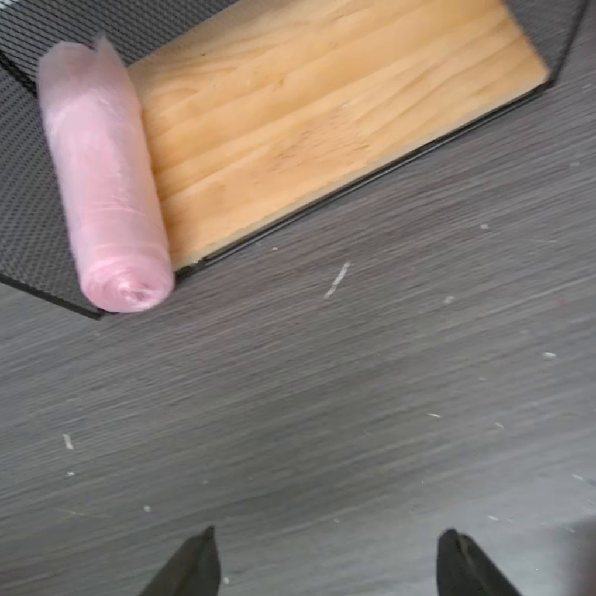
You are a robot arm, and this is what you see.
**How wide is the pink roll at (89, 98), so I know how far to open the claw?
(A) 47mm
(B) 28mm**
A

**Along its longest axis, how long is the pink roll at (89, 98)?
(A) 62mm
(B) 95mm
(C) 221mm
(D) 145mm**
D

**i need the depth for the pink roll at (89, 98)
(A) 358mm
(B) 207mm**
B

